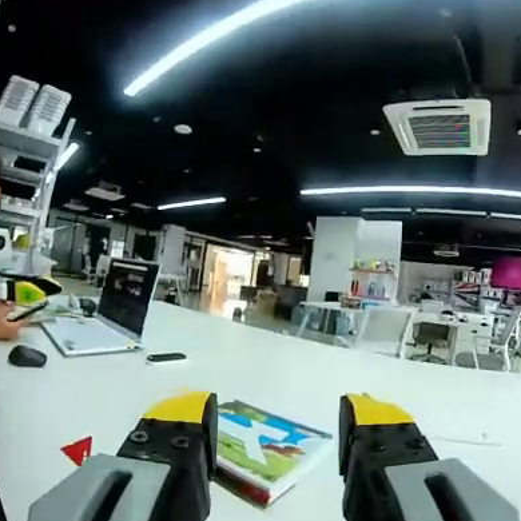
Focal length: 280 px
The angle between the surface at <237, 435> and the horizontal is 1°.
